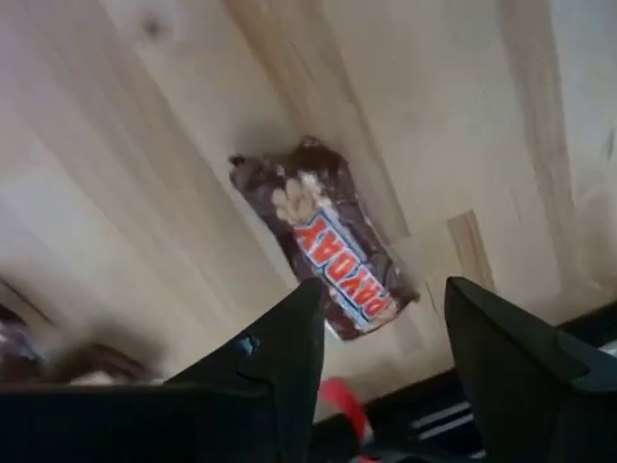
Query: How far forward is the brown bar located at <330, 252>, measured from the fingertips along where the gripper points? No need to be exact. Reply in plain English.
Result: Along the gripper's pointing direction, the brown bar located at <330, 252> lies ahead of the fingertips by 4 centimetres.
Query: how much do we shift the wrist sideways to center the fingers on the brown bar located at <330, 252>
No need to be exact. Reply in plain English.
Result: The horizontal offset in the image from the tool tip to the brown bar located at <330, 252> is 2 centimetres left.
